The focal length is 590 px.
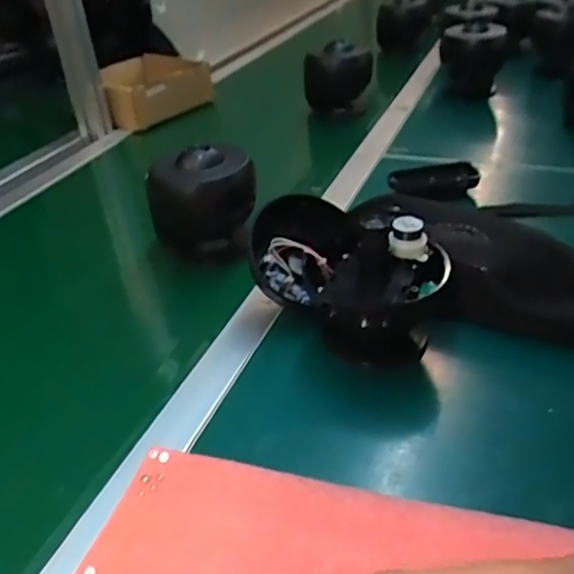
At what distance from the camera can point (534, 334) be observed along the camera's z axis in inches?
19.28

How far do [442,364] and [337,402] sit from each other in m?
0.16

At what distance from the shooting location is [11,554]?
57.27 inches

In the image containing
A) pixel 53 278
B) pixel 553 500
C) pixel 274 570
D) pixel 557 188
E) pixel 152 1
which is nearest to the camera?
pixel 274 570

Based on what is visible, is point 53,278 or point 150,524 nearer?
point 150,524

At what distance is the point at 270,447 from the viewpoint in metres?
0.43

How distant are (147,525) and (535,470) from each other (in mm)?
253

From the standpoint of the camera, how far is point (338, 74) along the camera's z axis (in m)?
1.01

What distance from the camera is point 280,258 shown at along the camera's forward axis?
52.0 cm

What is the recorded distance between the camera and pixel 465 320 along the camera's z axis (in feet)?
1.72

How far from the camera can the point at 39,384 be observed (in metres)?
1.51

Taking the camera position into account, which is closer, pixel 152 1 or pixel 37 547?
pixel 152 1

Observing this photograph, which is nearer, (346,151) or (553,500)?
(553,500)

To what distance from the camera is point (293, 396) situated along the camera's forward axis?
460 mm

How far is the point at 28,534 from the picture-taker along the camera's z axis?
4.835 ft

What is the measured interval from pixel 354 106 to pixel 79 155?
1.582ft

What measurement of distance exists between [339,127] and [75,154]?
0.46 metres

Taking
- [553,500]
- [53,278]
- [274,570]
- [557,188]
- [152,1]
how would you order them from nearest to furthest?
[274,570]
[553,500]
[557,188]
[152,1]
[53,278]

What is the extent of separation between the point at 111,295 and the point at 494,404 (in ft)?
3.88

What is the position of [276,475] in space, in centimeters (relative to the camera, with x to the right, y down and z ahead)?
(-0.7, 12.3, 38.7)

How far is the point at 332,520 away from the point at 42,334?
4.265 ft

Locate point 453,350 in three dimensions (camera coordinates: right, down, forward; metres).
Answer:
(0.148, 0.057, 0.530)

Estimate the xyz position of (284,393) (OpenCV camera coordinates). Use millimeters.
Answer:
(-2, 83, 461)
